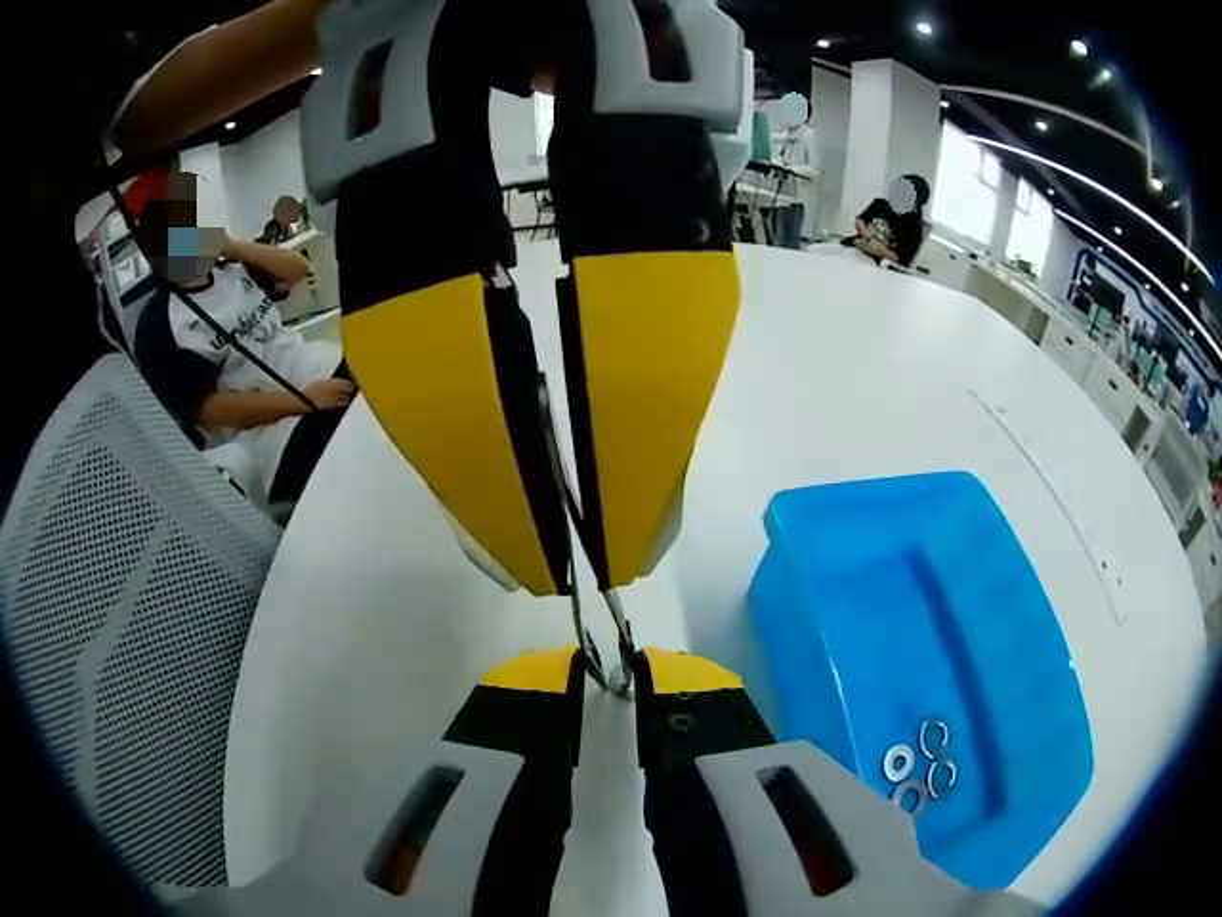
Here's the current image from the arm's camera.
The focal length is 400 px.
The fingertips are 0.016 meters off the work surface.
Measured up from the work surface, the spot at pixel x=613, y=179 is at 0.145 meters.
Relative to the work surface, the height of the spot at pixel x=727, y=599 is 0.000 meters.
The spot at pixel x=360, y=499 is 0.000 meters above the work surface.
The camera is 0.148 meters above the work surface.
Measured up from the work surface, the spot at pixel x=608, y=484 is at 0.108 meters.
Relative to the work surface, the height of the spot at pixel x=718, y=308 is 0.129 meters.
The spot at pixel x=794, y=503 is 0.052 meters above the work surface.
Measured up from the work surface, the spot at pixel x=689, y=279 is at 0.133 meters.
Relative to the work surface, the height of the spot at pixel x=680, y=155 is 0.148 meters.
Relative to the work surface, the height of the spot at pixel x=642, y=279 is 0.132 meters.
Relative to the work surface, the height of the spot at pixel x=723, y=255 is 0.136 meters.
